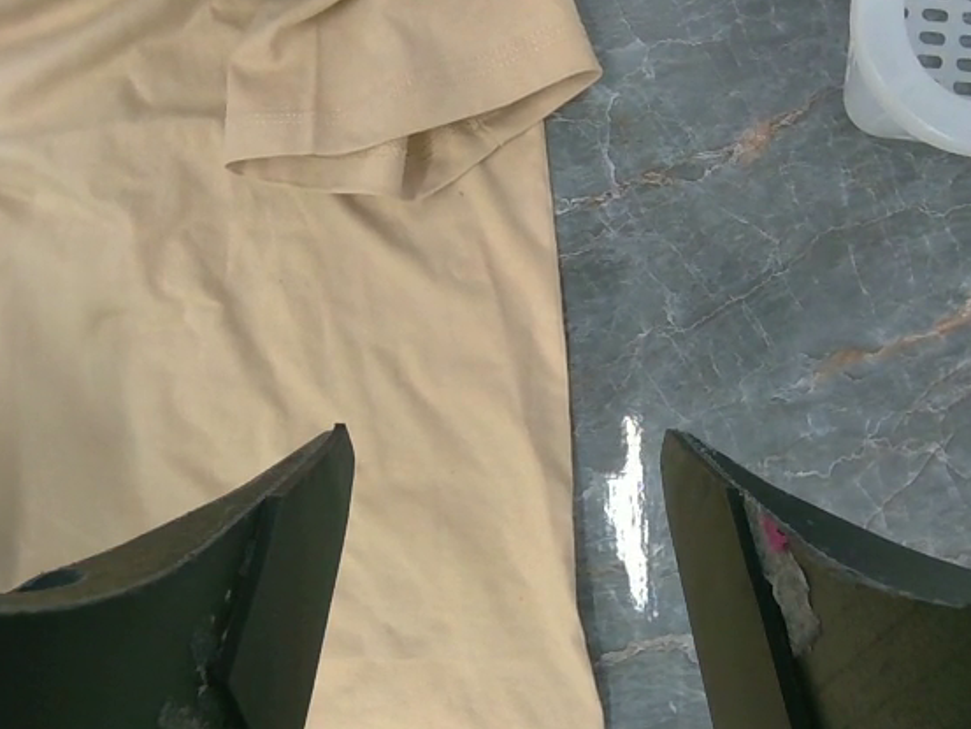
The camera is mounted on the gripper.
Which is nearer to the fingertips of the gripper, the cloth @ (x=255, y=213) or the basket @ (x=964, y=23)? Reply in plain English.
The cloth sits closer.

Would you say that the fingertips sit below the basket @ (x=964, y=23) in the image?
Yes.

